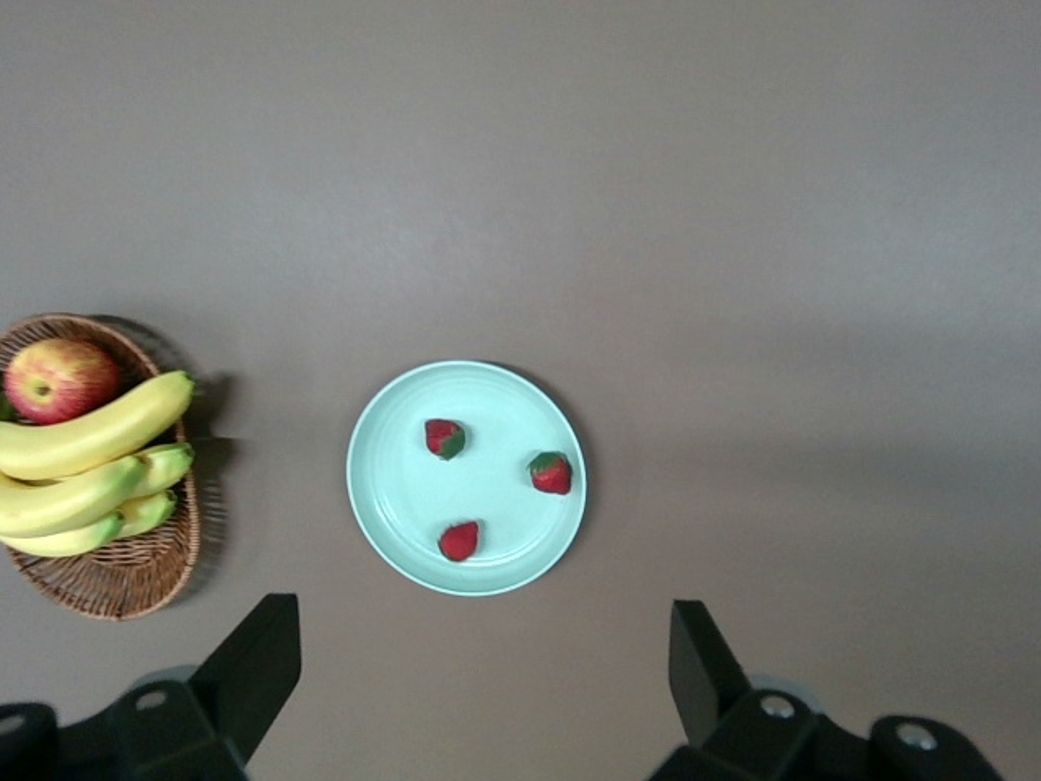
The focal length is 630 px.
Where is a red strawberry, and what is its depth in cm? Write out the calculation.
Location: (550, 471)
Opposite edges: (529, 473), (570, 473)
Span in pixels = 570 - 529 = 41 px
True span ≈ 3.2 cm
Depth = focal length * true span / span in pixels = 630 * 3.2 / 41 = 49.2 cm
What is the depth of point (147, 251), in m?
0.540
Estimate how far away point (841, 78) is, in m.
0.448
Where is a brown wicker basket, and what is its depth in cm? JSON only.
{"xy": [121, 581], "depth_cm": 58.8}
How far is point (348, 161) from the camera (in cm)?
50.4
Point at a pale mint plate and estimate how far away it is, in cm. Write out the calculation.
Location: (407, 492)
Opposite edges: (347, 479), (584, 479)
Span in pixels = 584 - 347 = 237 px
True span ≈ 19.7 cm
Depth = focal length * true span / span in pixels = 630 * 19.7 / 237 = 52.4 cm
